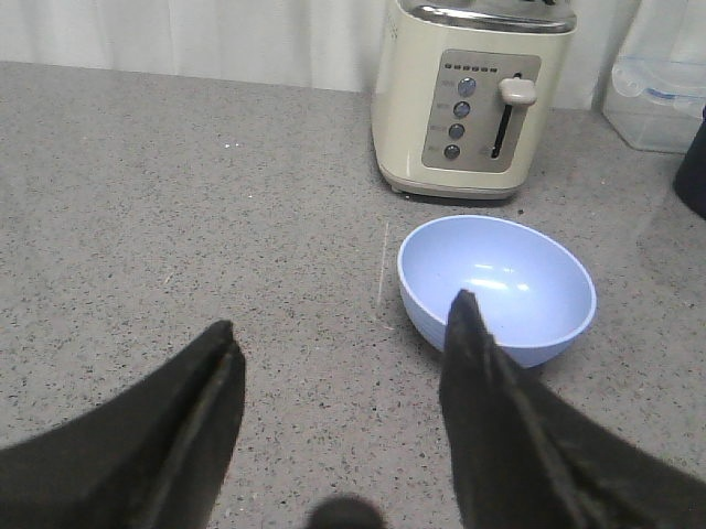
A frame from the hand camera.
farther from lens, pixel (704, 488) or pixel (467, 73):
pixel (467, 73)
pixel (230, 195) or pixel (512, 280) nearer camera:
pixel (512, 280)
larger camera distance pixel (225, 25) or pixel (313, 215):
pixel (225, 25)
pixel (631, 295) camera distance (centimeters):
44.7
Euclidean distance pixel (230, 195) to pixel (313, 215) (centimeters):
8.4
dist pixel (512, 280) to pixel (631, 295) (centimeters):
11.0
